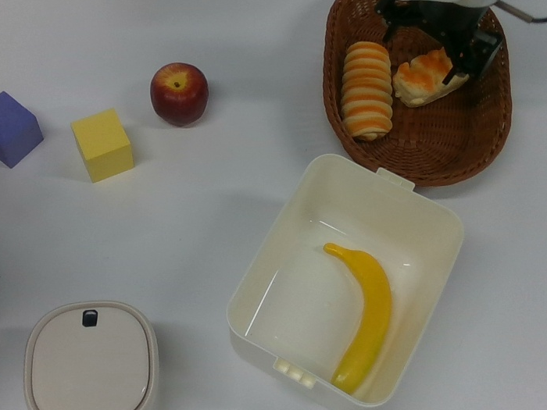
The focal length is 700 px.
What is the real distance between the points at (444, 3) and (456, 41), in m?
0.082
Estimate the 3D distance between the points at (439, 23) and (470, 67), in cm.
9.6
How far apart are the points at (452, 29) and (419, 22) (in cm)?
5.3
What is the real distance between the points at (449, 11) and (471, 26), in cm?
4.8
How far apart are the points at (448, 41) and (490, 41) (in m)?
0.045
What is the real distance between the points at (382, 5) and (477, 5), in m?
0.137
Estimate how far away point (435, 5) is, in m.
0.750
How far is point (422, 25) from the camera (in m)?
0.812
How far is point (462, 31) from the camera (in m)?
0.791
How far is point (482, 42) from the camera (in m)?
0.791
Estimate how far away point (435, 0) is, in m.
0.744
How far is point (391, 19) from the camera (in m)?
0.851
